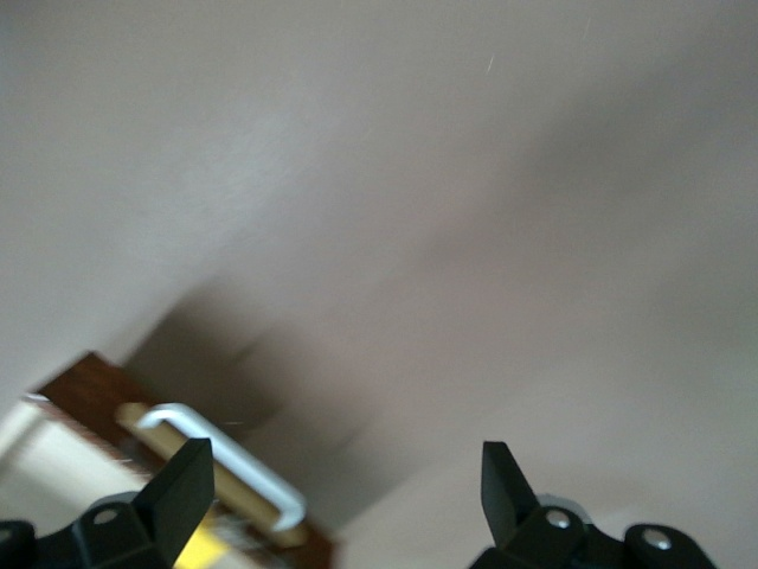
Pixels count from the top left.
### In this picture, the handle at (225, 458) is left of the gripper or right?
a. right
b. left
b. left

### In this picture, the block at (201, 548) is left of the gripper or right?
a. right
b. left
b. left

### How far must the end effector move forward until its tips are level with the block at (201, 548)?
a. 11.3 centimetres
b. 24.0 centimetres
b. 24.0 centimetres

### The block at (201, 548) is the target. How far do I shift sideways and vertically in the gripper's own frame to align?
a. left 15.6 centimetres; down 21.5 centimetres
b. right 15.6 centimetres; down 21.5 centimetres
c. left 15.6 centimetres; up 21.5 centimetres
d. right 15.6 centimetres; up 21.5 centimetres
a. left 15.6 centimetres; down 21.5 centimetres

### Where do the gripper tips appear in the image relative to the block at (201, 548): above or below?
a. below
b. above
b. above

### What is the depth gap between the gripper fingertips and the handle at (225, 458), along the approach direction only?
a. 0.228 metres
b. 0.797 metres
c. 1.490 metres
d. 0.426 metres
a. 0.228 metres

